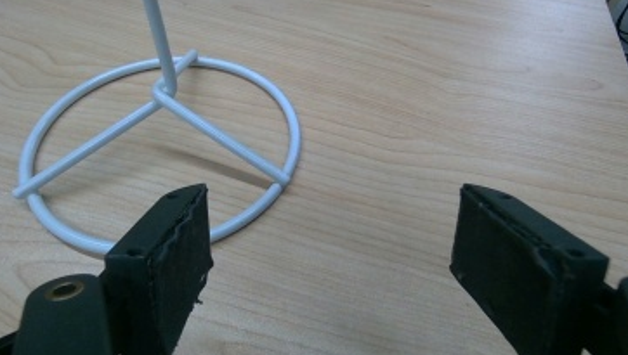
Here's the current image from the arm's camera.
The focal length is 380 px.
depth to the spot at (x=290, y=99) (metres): 0.219
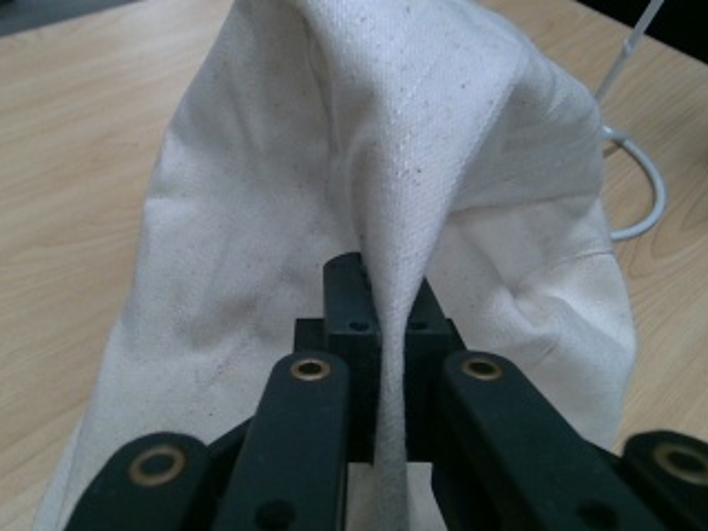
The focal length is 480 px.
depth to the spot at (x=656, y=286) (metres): 0.304
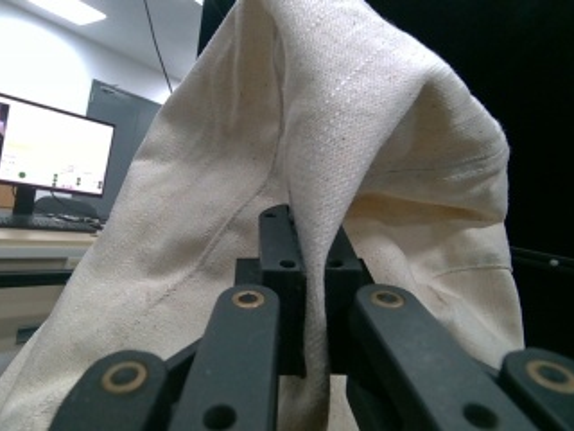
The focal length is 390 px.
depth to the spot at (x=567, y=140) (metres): 0.916
